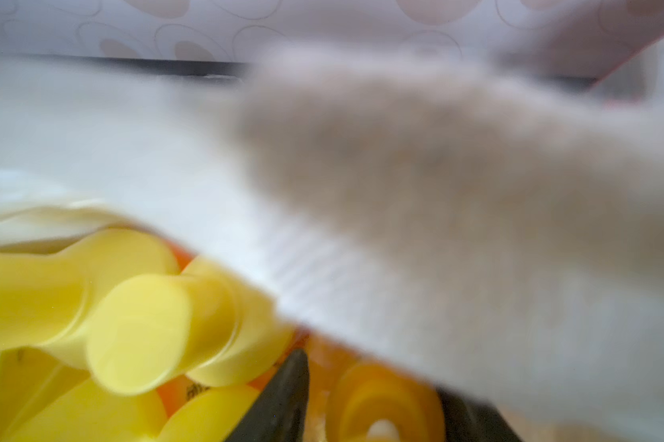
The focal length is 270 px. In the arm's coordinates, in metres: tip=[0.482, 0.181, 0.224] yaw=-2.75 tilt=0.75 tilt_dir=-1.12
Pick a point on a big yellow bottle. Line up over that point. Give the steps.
Big yellow bottle: pixel (84, 276)
Spot straight below the gripper: (372, 361)
Offset right in the picture ≈ -0.104 m
Offset up in the picture ≈ 0.027 m
Picture right, in the arm's axes = (cos(yaw), sin(yaw)) = (cos(-2.75), sin(-2.75)) = (-0.924, -0.382)
Picture up, in the arm's axes = (-sin(yaw), cos(yaw)) = (0.382, -0.924)
Move = offset right × picture right + offset up × picture up = -0.104 × (-0.924, -0.382) + 0.027 × (0.382, -0.924) = (0.106, 0.015) m
Target = tip + move = (0.482, 0.181) + (0.106, 0.015) = (0.588, 0.196) m
Length of the move = √(0.106² + 0.015²) = 0.107 m
Lined up before the move (within 0.02 m)? 0.107 ≥ 0.02, so no
